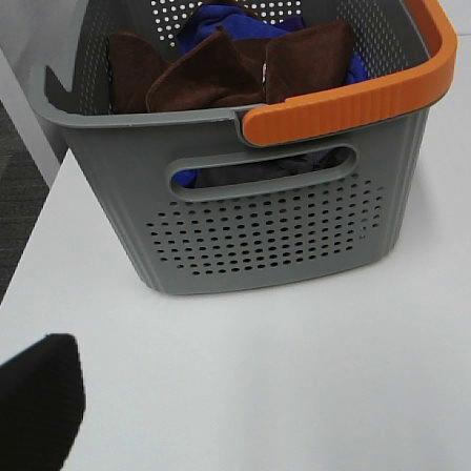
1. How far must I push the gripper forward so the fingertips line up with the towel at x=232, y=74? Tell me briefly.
Estimated 40.4cm.
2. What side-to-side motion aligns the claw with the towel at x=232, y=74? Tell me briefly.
4.2cm to the left, roughly.
